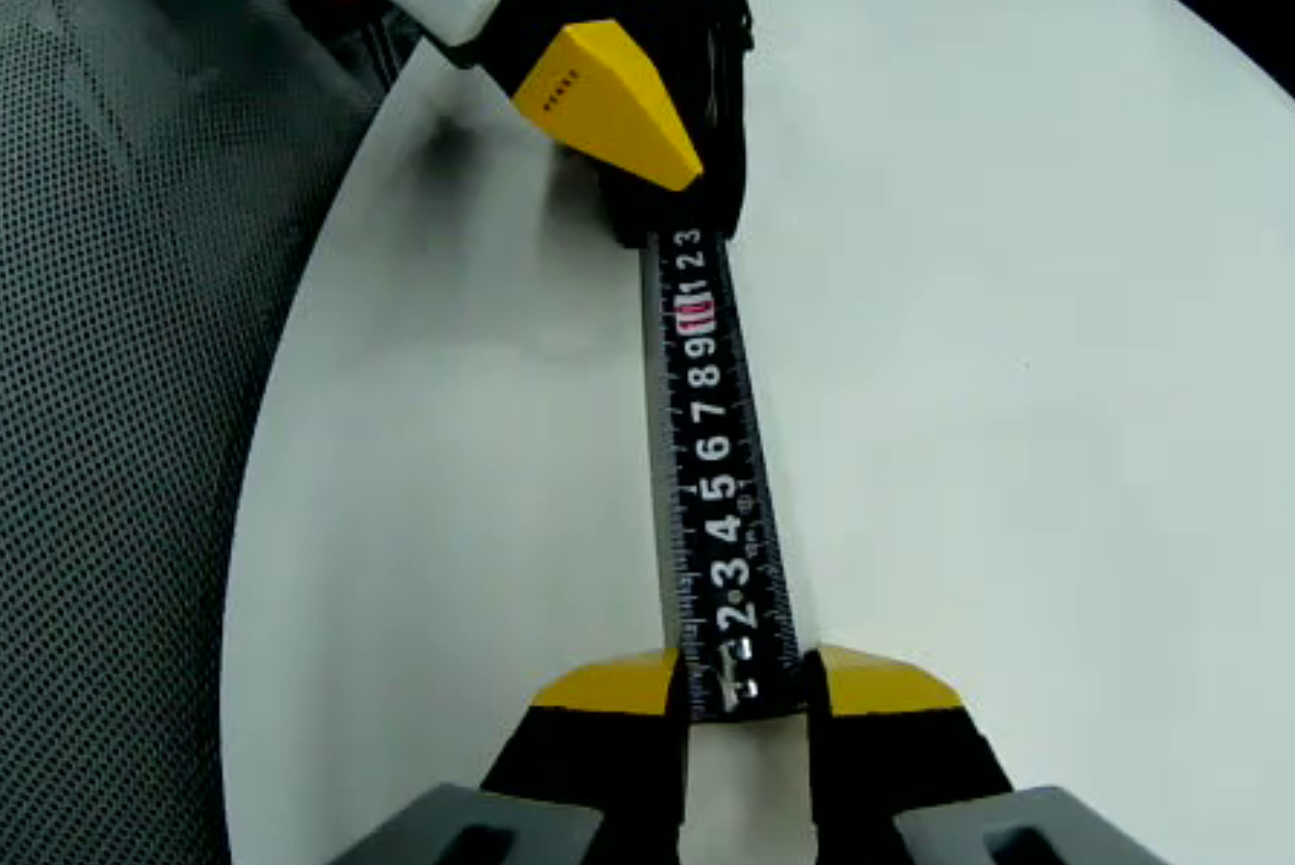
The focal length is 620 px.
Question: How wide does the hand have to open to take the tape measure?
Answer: around 2.5 centimeters

